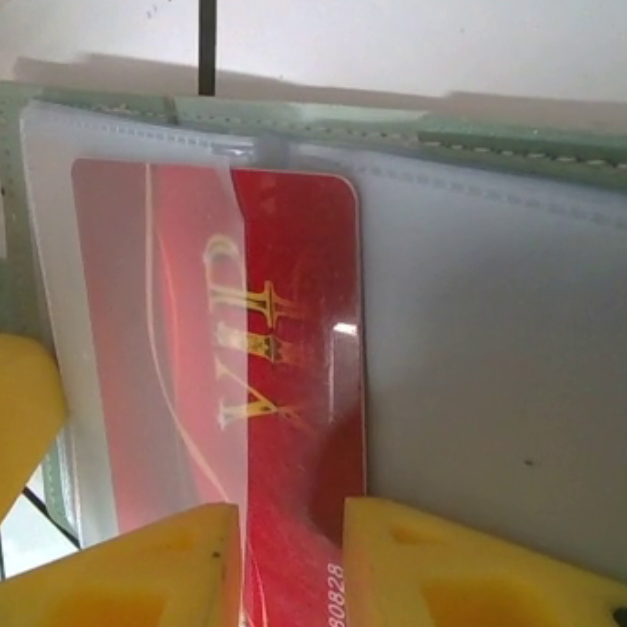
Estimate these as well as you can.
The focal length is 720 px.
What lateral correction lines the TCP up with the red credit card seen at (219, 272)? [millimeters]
10 mm left.
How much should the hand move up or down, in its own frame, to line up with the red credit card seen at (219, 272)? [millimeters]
29 mm up.
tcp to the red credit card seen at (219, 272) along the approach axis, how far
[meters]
Around 0.02 m.
